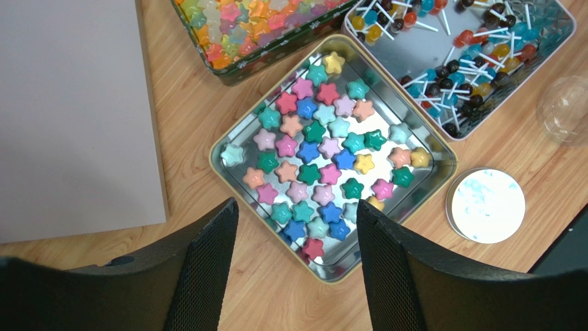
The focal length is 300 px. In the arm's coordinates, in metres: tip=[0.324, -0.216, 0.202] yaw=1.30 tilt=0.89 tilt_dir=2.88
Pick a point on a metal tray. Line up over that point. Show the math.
Metal tray: pixel (395, 108)
Where the gripper would land: (299, 188)
Gap right in the picture ≈ 0.103 m
Gap up in the picture ≈ 0.088 m
Picture right, in the arm's axes = (cos(yaw), sin(yaw)) = (cos(1.30), sin(1.30)) = (0.267, 0.964)
Picture up, in the arm's axes = (-sin(yaw), cos(yaw)) = (-0.964, 0.267)
Move = gap right × picture right + gap up × picture up = 0.103 × (0.267, 0.964) + 0.088 × (-0.964, 0.267) = (-0.057, 0.123) m
Goal = tip + move = (0.324, -0.216) + (-0.057, 0.123) = (0.267, -0.093) m
Distance to move = √((-0.057)² + 0.123²) = 0.136 m
Lined up before the move (within 0.02 m)? 0.136 ≥ 0.02, so no
